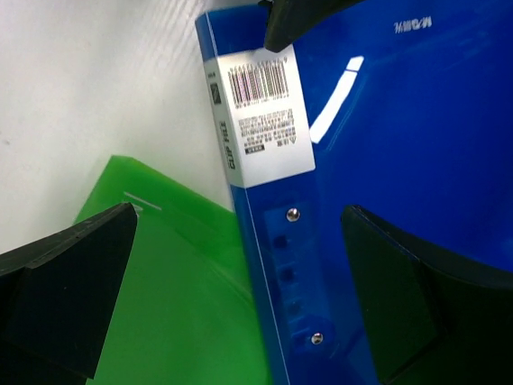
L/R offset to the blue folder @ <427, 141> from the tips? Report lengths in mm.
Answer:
Something like 115 mm to the right.
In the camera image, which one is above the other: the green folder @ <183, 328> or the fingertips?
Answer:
The fingertips appear above the green folder @ <183, 328> in the camera image.
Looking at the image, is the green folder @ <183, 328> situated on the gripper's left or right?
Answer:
Going by the photo, left.
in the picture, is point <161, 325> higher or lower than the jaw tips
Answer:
Point <161, 325> is lower in the picture.
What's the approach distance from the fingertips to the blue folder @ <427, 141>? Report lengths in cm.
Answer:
Approx. 7.1 cm.
